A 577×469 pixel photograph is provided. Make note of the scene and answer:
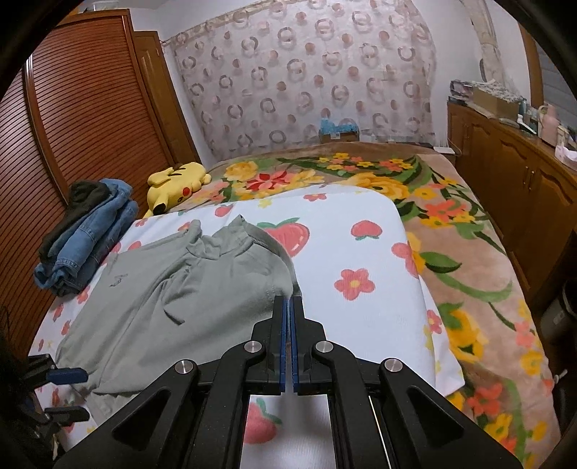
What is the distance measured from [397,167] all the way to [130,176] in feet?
4.276

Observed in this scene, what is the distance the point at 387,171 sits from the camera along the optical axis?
35.64 inches

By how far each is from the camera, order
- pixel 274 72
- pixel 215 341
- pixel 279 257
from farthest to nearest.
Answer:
pixel 274 72
pixel 279 257
pixel 215 341

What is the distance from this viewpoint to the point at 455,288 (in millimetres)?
420

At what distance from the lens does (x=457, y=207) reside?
2.046 ft

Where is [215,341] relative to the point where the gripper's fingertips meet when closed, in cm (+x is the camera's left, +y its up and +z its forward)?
(6.3, -4.5, 5.9)

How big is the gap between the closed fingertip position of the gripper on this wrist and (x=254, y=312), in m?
0.075

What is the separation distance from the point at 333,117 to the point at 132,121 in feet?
5.155

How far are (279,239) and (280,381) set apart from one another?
0.225 meters

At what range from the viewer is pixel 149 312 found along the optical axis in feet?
0.748

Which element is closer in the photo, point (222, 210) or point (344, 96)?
point (222, 210)

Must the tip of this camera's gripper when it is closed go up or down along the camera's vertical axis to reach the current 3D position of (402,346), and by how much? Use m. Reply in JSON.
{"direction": "down", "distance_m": 0.040}

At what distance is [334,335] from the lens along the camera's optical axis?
17.7 centimetres

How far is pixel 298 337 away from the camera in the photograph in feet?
0.289

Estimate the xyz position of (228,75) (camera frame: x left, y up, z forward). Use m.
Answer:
(0.508, 1.595, 1.591)

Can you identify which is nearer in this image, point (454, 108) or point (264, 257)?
point (264, 257)

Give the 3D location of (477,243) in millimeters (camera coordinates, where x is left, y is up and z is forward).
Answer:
(-563, 23, 495)

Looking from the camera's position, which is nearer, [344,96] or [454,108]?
[454,108]

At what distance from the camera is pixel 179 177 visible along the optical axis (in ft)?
3.437

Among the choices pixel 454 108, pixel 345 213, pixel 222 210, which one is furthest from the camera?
pixel 454 108

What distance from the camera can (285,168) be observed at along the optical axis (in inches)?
42.98

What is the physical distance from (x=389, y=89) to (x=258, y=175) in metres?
1.407

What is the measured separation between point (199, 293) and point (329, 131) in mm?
1867

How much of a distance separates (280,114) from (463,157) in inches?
63.27

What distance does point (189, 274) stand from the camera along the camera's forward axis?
25.3cm

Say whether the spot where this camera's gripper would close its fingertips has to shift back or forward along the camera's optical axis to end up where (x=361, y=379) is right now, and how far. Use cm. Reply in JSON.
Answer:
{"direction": "back", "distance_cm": 6.7}

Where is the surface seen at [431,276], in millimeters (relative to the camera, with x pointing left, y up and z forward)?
(-346, -59, 458)
